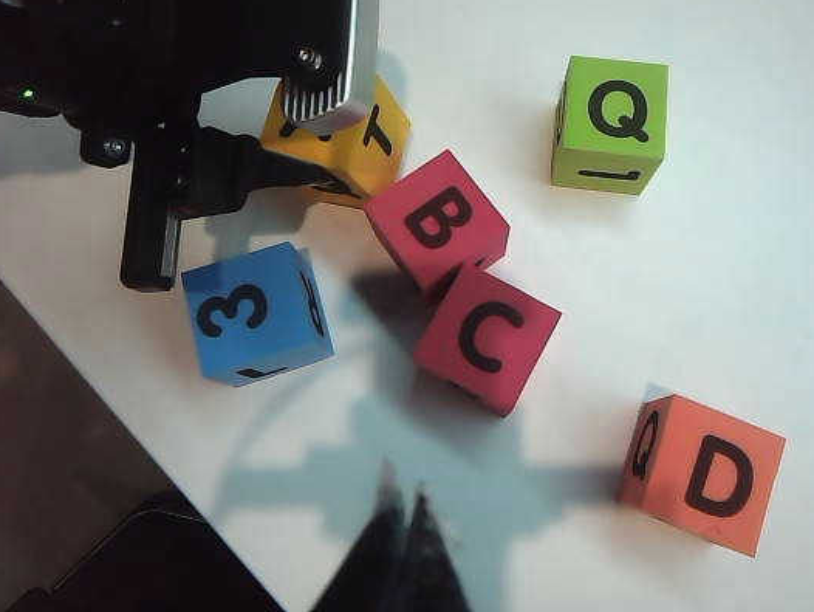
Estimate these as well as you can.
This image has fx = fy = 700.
If the blue block at (254,302) slid steadily leftward across the picture while the lime-green cube at (608,147) stayed put, would their side-to-side gap shrink at first? no
Which side of the blue block at (254,302), right or left as the camera sees it, would you poke so that it slides closer to the red block at (485,340)? left
Reading this image like a line of English text, which would you reach first, the red block at (485,340) or the lime-green cube at (608,147)? the red block
Treated as a south-up map, would the lime-green cube at (608,147) lie to the south of the blue block at (254,302)? yes
